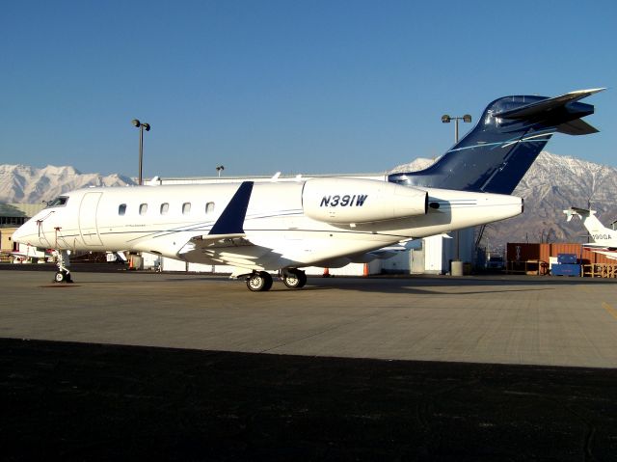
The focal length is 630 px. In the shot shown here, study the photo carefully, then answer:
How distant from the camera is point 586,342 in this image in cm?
1067

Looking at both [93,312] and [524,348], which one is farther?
[93,312]

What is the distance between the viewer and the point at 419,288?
2319 centimetres

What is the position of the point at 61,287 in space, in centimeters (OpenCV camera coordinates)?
(-880, 202, 2227)

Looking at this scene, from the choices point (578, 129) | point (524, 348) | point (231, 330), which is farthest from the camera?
point (578, 129)

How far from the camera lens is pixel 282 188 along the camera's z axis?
71.1 ft

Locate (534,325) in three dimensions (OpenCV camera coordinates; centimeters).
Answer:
(466, 195, 1289)

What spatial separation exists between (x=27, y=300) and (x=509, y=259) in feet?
139

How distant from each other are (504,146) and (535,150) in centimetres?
93

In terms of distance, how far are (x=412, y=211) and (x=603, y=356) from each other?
382 inches

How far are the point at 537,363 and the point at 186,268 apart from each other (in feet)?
105

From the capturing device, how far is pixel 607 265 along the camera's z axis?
47344mm

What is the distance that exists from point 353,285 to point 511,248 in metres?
31.4

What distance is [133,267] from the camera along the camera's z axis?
4250 centimetres

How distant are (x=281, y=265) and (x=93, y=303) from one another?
6304 millimetres

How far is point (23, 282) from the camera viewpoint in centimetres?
2561

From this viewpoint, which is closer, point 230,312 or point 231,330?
point 231,330

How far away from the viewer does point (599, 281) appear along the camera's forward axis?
33.7 meters

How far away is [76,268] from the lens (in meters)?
42.6

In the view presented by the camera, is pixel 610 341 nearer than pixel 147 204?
Yes

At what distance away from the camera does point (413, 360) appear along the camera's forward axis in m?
8.82

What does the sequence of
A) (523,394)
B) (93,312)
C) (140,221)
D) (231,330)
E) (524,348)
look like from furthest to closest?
(140,221)
(93,312)
(231,330)
(524,348)
(523,394)

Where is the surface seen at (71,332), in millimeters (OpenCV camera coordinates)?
(-4242, 1814, 11219)
